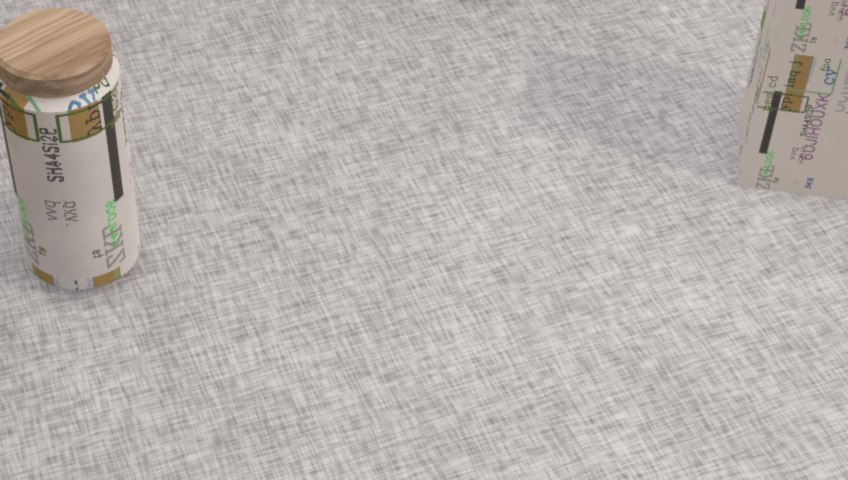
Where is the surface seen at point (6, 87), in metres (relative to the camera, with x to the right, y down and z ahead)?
(-0.206, -0.075, 0.792)

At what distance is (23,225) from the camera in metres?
0.859

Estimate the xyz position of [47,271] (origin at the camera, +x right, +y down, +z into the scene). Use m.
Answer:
(-0.203, 0.017, 0.869)

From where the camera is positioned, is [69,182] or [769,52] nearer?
[69,182]

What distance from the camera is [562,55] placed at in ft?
3.437

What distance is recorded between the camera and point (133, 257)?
88.7 centimetres

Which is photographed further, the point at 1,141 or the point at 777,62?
the point at 1,141

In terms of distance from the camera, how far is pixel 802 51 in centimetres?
89.0

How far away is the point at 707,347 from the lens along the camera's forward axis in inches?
34.32

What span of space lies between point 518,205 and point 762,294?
150 millimetres

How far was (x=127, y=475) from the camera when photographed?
796 millimetres

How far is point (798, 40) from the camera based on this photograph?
88.5 centimetres

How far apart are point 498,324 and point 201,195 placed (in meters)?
0.195

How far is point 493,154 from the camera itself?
3.202 feet

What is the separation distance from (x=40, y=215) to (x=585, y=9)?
16.50 inches

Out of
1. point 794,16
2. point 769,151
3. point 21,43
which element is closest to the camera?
point 21,43

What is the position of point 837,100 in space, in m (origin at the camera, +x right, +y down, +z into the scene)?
(0.234, -0.079, 0.910)

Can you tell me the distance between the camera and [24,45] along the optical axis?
790 mm

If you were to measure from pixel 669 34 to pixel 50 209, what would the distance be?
444 millimetres

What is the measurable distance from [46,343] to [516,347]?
0.822ft

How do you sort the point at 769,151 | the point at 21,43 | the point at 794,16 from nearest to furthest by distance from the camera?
the point at 21,43 → the point at 794,16 → the point at 769,151

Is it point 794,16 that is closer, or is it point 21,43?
point 21,43

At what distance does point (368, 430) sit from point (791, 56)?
0.314 meters
